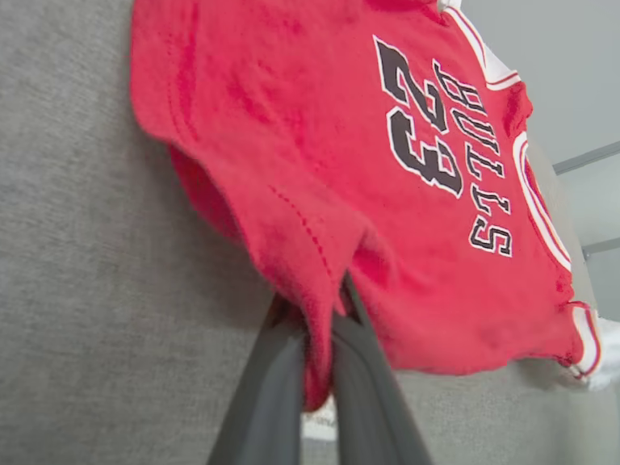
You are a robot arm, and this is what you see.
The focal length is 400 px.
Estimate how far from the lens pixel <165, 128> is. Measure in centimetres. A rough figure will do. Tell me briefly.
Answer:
Along the camera's viewing axis, pixel <165, 128> is 13 centimetres out.
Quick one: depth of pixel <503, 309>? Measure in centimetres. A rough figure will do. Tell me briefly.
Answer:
Pixel <503, 309> appears at a camera distance of 27 centimetres.
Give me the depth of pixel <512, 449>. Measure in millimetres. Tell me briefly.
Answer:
The camera is separated from pixel <512, 449> by 249 millimetres.
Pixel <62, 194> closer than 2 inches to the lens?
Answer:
No.
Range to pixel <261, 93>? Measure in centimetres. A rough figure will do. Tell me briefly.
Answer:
In this image, the depth of pixel <261, 93> is roughly 17 centimetres.
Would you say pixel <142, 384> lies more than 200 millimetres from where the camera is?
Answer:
No.
